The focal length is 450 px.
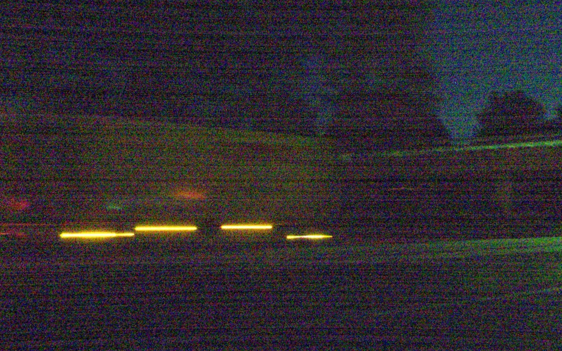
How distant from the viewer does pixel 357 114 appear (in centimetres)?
2468

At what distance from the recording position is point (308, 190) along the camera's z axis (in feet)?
50.9

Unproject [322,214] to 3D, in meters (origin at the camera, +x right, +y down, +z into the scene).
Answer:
(1.48, 1.34, 15.73)

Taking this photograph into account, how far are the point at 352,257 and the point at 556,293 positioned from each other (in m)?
3.42

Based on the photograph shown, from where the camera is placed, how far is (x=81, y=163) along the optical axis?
12360mm

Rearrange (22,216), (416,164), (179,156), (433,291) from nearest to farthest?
(433,291), (22,216), (179,156), (416,164)

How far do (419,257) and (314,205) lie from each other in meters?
8.15

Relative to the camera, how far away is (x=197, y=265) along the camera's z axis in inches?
230

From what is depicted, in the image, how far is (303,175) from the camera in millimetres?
15427

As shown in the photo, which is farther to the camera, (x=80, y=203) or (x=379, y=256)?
(x=80, y=203)

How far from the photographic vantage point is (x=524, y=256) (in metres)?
9.60

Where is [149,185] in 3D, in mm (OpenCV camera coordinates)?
(-3784, 283, 13140)

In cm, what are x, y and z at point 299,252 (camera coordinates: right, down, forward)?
(28, 108, 644)

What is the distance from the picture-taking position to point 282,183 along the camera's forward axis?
15071 mm

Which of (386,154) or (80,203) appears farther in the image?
(386,154)

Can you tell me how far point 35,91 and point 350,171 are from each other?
503 inches

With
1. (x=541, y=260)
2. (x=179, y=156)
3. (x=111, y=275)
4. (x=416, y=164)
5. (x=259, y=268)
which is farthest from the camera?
(x=416, y=164)

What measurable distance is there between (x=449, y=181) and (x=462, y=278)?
73.0m

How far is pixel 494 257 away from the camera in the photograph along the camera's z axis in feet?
30.7

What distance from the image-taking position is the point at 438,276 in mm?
7470

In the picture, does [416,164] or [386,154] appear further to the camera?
[416,164]

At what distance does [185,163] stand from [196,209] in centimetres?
137

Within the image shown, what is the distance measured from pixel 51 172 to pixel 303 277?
8229 mm
